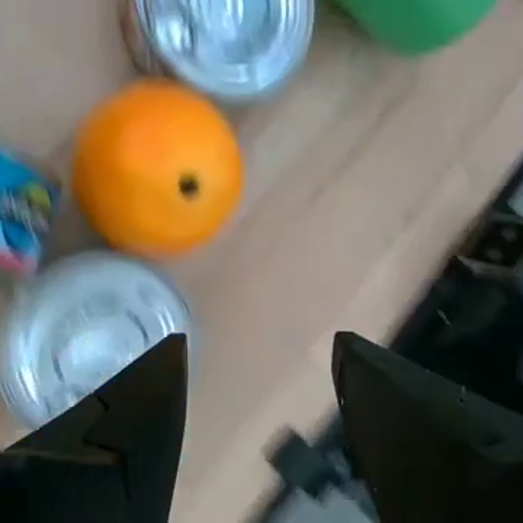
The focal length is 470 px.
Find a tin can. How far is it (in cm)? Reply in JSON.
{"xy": [228, 44], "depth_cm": 21.1}
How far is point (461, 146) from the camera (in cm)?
33.2
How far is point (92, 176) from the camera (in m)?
0.178
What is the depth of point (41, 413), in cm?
19.4
